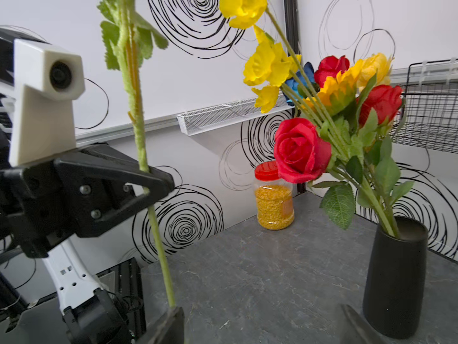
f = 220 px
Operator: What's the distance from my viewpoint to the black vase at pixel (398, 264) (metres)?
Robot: Around 0.342 m
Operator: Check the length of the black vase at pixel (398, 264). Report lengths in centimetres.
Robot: Around 20.8 cm
